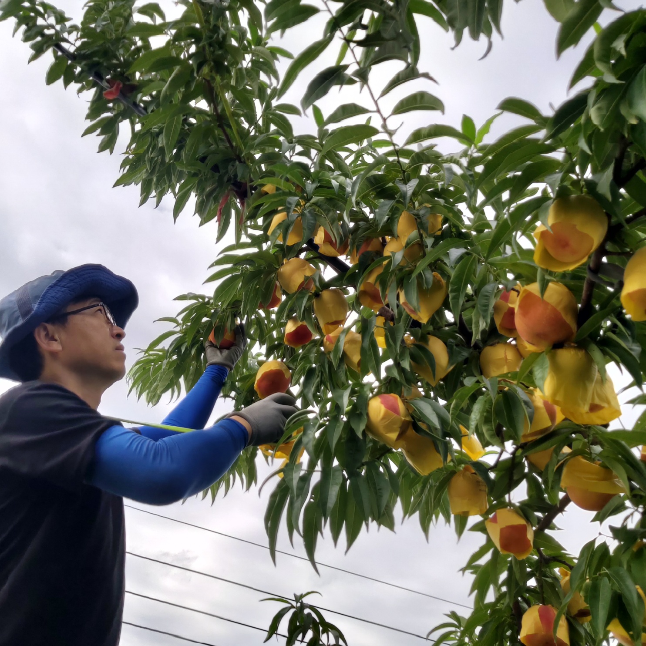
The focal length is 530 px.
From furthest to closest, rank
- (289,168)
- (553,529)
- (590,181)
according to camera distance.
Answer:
(553,529) > (289,168) > (590,181)

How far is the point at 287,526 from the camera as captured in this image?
787 millimetres

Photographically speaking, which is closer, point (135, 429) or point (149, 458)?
point (149, 458)

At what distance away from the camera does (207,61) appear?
101 cm

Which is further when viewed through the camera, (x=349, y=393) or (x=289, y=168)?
(x=289, y=168)

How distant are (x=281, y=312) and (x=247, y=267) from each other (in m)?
0.11

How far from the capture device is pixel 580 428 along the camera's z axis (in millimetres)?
757

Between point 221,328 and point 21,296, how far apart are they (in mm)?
414

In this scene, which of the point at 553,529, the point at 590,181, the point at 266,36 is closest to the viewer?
the point at 590,181

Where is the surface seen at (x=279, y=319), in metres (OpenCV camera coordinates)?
(-0.09, -0.01, 1.06)

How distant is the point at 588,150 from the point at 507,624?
0.90 metres

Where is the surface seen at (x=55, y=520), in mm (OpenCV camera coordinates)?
(-420, 310, 826)

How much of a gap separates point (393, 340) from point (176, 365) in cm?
79

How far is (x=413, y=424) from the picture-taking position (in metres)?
0.75

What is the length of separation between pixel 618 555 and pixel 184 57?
1.17m

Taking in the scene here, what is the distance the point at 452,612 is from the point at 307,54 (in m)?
1.40

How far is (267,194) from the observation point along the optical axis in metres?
1.04

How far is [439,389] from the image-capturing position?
0.96 m

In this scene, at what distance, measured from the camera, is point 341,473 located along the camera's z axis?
2.58 ft

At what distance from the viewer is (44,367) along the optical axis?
3.25ft

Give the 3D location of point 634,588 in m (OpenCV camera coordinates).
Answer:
(0.40, 0.34, 0.67)

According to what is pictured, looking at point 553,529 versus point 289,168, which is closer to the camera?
point 289,168

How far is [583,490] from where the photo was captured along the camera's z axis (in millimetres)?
763
